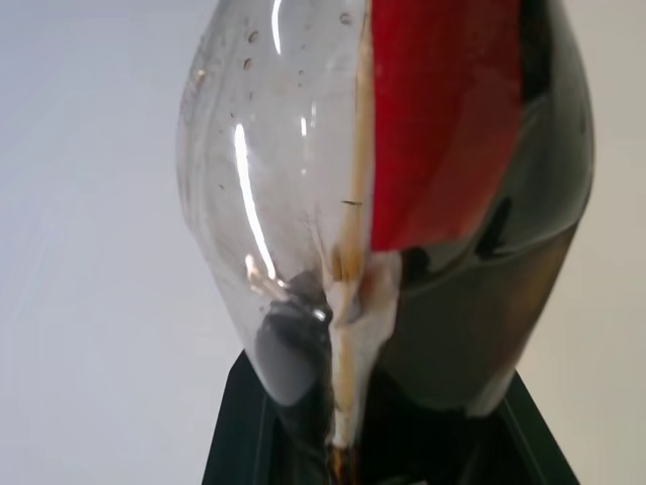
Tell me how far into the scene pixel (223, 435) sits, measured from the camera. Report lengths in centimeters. 6.2
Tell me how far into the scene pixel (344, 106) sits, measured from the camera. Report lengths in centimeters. 15.2
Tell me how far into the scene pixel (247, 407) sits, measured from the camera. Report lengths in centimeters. 6.5
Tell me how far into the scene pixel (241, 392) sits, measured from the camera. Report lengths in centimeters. 6.6
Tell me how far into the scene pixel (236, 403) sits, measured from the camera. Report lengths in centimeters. 6.6
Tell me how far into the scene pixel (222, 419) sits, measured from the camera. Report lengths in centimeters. 6.4
